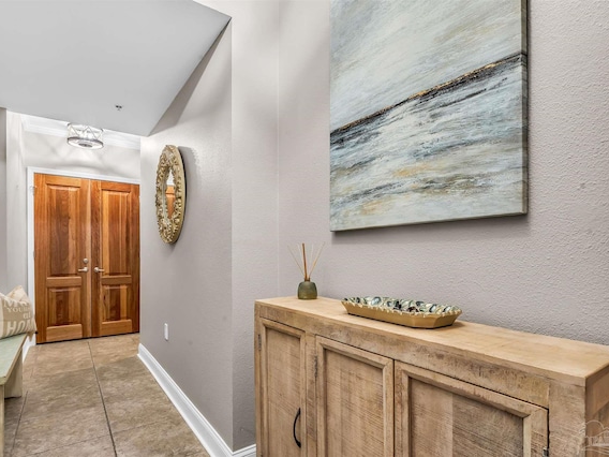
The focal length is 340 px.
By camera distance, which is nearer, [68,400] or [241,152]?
[241,152]

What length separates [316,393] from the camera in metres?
1.16

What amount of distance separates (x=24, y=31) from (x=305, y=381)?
2.55m

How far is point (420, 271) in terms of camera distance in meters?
1.25

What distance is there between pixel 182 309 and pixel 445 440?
7.13ft

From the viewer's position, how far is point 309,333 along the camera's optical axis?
1199 mm

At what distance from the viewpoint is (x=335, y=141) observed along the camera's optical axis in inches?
62.5

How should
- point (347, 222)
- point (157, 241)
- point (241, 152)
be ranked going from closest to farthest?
point (347, 222) < point (241, 152) < point (157, 241)

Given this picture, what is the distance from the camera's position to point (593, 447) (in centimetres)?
62

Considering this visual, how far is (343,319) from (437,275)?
375mm

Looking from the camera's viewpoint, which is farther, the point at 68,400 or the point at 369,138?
the point at 68,400

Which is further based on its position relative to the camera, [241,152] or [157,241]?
[157,241]

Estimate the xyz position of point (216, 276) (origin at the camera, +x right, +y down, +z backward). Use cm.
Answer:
(-53, 29, -205)

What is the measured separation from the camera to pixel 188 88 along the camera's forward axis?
259 centimetres

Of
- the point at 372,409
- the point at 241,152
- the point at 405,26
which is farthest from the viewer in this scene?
the point at 241,152

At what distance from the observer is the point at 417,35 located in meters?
1.23

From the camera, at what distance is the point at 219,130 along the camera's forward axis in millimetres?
2044

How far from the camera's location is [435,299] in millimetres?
1203

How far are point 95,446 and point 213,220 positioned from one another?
5.12 feet

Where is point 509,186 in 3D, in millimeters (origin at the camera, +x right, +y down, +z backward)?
(583, -120, -988)

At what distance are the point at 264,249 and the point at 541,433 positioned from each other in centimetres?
150

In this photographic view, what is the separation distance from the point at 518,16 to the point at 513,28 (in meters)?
0.03

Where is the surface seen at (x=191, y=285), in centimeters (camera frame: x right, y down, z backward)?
(-81, 41, -243)
